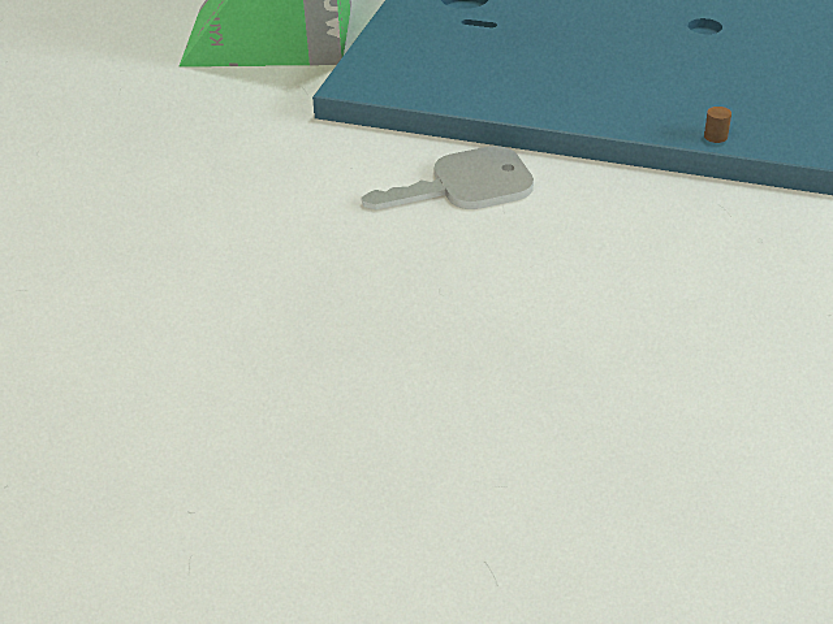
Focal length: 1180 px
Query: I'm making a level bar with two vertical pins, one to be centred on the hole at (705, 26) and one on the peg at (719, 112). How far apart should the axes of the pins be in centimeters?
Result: 7.5 cm
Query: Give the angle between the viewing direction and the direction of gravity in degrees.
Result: 49 deg
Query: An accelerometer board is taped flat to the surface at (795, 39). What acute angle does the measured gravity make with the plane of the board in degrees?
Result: 90 deg
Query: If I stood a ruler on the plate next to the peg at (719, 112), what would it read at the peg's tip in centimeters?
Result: 0.9 cm
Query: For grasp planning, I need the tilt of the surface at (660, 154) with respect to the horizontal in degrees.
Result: 89 deg
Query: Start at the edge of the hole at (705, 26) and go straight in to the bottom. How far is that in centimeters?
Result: 0.4 cm
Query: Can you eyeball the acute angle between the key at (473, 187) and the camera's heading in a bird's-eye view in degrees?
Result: 74 deg
